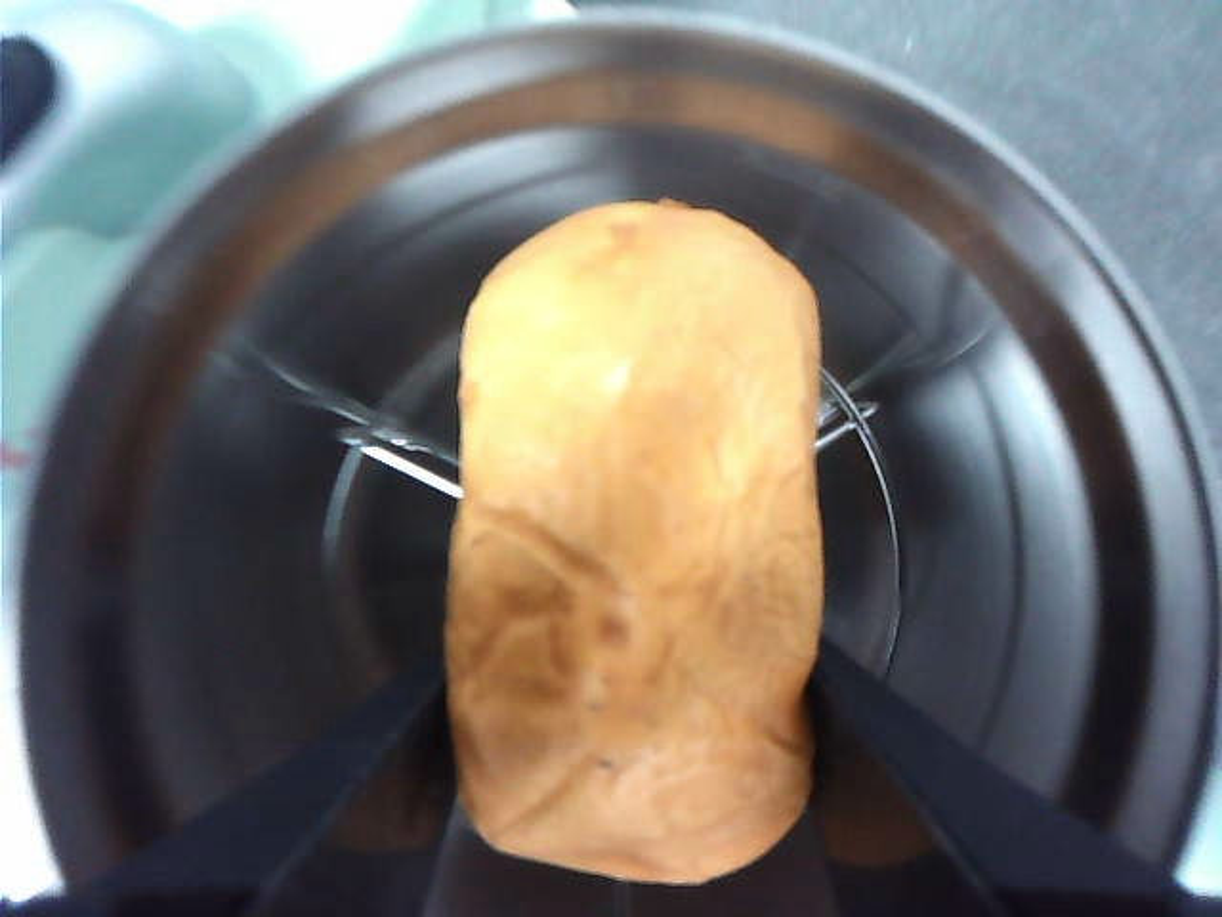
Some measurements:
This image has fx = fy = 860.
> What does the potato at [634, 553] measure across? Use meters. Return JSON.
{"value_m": 0.045}
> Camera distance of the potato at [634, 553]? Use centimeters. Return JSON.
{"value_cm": 9.4}
